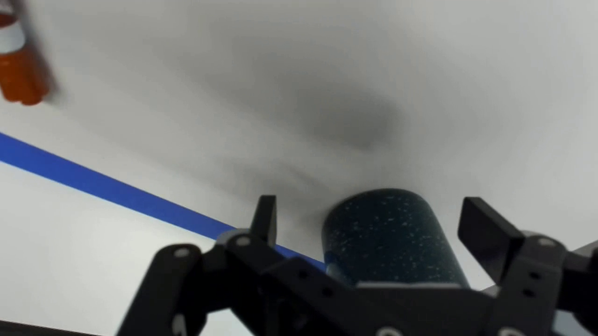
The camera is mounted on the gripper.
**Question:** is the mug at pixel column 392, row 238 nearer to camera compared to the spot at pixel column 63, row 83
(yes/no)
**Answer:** no

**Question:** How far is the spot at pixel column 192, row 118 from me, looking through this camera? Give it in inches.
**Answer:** 7.6 inches

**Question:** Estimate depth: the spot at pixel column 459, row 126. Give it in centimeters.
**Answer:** 21.6 centimeters

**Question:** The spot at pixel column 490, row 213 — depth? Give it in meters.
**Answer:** 0.137 meters

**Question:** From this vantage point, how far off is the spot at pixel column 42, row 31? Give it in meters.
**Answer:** 0.154 meters

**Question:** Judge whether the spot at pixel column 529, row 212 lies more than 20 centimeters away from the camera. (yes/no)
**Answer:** yes

